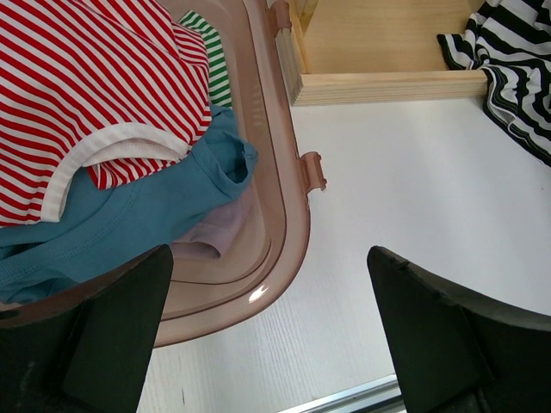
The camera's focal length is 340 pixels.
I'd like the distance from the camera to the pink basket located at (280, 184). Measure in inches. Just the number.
13.1

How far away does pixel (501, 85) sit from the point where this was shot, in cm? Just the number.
50.4

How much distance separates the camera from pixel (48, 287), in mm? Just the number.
286

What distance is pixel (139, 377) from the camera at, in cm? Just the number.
11.3

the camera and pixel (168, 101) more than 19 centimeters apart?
Yes

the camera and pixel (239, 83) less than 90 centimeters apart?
Yes

